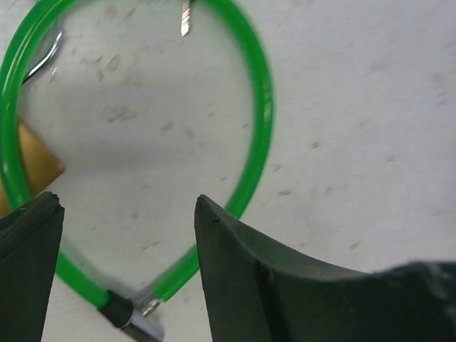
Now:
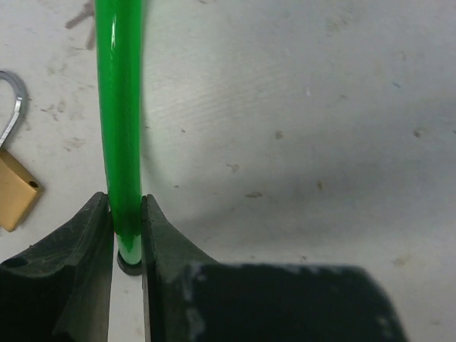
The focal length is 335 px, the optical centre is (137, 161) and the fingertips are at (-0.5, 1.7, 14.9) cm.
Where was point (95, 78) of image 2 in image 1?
[167, 41]
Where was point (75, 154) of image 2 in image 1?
[118, 127]
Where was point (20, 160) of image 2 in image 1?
[28, 119]
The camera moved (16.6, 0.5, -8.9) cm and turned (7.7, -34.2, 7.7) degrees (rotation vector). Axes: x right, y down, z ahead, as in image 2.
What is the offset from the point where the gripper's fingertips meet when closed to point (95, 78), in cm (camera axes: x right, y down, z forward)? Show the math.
In image 1: (167, 41)
Lens distortion: small
With the camera's turn undone = (167, 41) rotated by (-7.7, 34.2, -7.7) degrees = (383, 48)
Disparity in x = 383 - 95 = 288 px
Pixels from centre = 383 - 137 = 246 px
Depth = (focal length * move right - pixels from centre * move ahead) / disparity = (335 * 16.6 - 246 * (-8.9)) / 288 = (5561 - (-2189.4)) / 288 = 7750.4 / 288 = 26.9 cm
Right of the camera = (x - centre x) * depth / focal length = (95 - 137) * 26.9 / 335 = -3.4 cm
Down from the camera = (y - centre y) * depth / focal length = (78 - 161) * 26.9 / 335 = -6.7 cm
From the fingertips = (right, down, depth) - fingertips = (-3.4, -6.7, 26.9) - (-0.5, 1.7, 14.9) = (-2.9, -8.4, 12.0) cm
Between the fingers? no
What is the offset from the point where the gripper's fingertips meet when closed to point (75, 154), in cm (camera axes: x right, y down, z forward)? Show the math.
In image 1: (118, 127)
Lens distortion: small
With the camera's turn undone = (118, 127) rotated by (-7.7, 34.2, -7.7) degrees = (335, 160)
Disparity in x = 335 - 75 = 260 px
Pixels from centre = 335 - 137 = 198 px
Depth = (focal length * move right - pixels from centre * move ahead) / disparity = (335 * 16.6 - 198 * (-8.9)) / 260 = (5561 - (-1762.2)) / 260 = 7323.2 / 260 = 28.2 cm
Right of the camera = (x - centre x) * depth / focal length = (75 - 137) * 28.2 / 335 = -5.2 cm
Down from the camera = (y - centre y) * depth / focal length = (154 - 161) * 28.2 / 335 = -0.6 cm
From the fingertips = (right, down, depth) - fingertips = (-5.2, -0.6, 28.2) - (-0.5, 1.7, 14.9) = (-4.7, -2.3, 13.3) cm
Between the fingers? no
